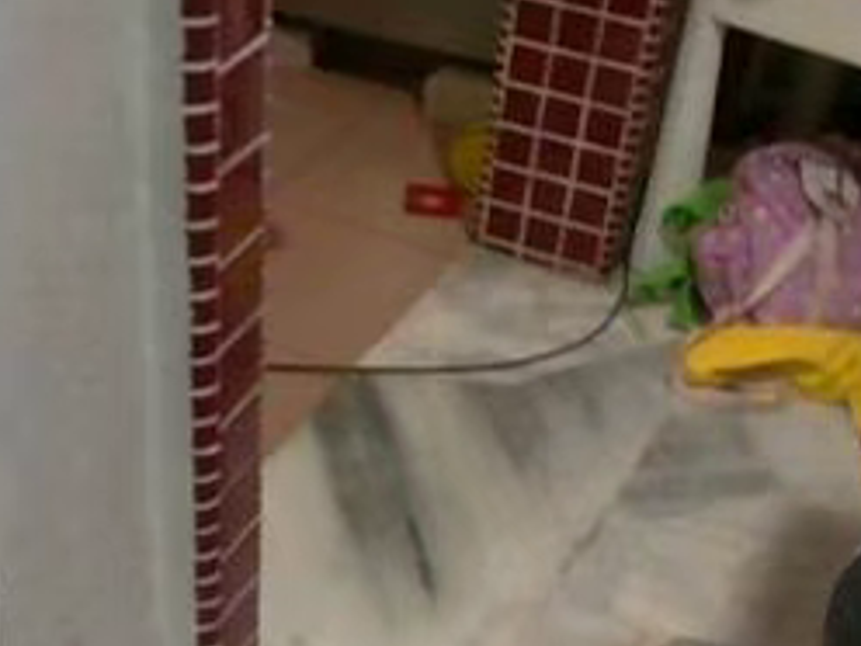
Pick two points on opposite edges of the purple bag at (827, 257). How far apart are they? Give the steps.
Physical size ≈ 19.6 cm
Opposite edges: (821, 324), (839, 144)
Apparent size = √((839 − 821)² + (324 − 144)²) = 181 px
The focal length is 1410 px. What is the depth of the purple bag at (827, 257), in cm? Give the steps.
Depth = focal length × physical size / apparent size = 1410 × 19.6 / 181 = 152.7 cm
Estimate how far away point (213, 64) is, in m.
0.62
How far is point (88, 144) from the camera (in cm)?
60.3
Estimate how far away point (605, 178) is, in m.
1.52
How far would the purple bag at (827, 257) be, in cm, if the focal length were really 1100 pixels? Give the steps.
Depth = focal length × physical size / apparent size = 1100 × 19.6 / 181 = 119.1 cm
